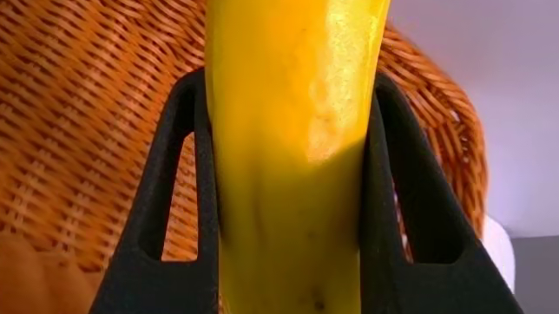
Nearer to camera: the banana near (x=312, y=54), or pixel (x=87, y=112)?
banana near (x=312, y=54)
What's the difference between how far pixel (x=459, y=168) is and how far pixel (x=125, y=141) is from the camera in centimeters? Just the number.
5.0
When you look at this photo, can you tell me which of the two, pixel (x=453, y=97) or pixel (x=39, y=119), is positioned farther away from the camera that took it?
pixel (x=453, y=97)
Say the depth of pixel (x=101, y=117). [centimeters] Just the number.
25.9
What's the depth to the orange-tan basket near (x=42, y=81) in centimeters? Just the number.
24.2
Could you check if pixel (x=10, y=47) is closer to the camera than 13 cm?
no
